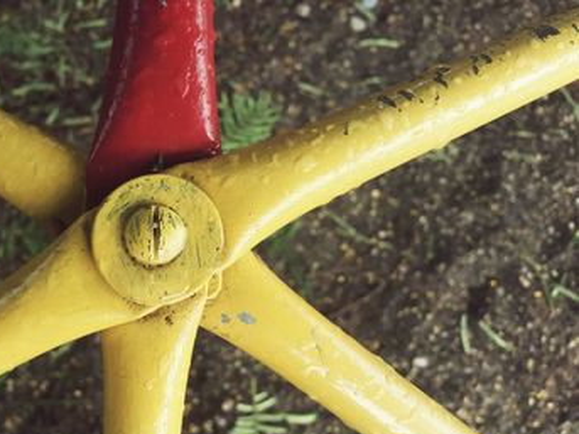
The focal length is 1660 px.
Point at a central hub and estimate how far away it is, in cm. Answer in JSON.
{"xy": [157, 240], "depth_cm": 61.6}
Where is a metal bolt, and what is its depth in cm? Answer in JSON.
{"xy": [154, 235], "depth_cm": 61.5}
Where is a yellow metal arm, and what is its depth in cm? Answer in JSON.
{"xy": [147, 389], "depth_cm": 64.6}
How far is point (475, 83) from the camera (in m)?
0.650
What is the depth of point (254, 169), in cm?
64.5
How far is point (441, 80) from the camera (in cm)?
65.2
